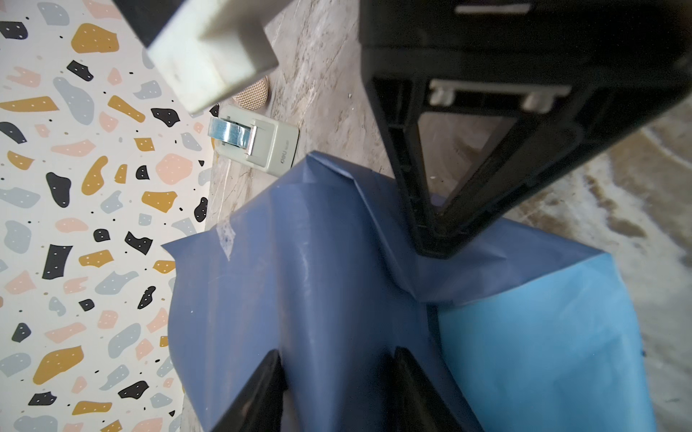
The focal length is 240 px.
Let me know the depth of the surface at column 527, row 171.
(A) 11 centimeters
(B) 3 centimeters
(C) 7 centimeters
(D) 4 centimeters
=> C
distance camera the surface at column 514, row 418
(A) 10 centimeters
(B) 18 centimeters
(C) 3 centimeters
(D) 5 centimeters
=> A
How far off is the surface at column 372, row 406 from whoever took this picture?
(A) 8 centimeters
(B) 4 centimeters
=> A
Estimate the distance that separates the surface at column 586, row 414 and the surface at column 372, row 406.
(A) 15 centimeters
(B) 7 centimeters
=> B
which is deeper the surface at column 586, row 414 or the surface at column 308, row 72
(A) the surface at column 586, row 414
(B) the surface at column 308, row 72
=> B
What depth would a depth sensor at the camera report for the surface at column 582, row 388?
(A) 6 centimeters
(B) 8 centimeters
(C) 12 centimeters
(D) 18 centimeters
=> B
